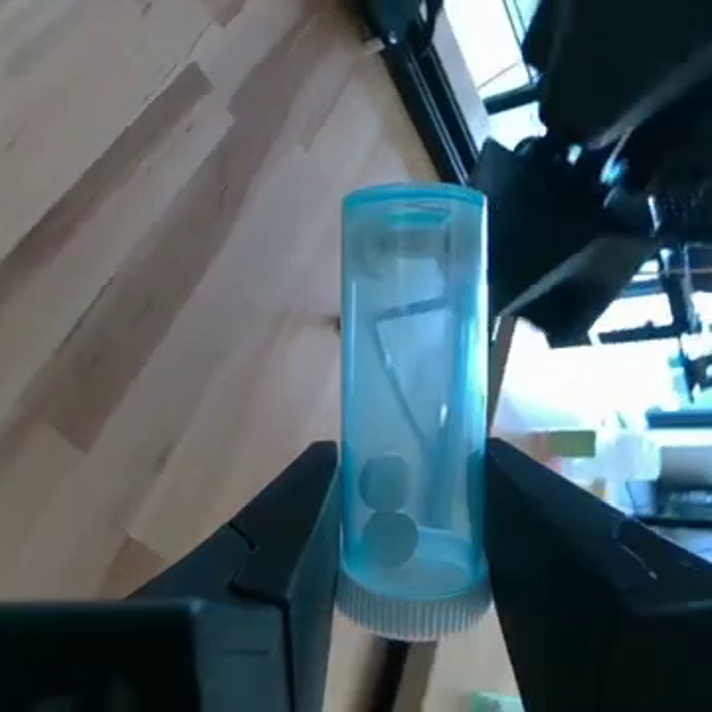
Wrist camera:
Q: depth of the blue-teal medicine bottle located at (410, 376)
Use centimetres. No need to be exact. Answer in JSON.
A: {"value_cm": 9}
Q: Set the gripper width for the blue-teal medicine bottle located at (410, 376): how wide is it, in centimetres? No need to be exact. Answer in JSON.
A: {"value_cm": 2}
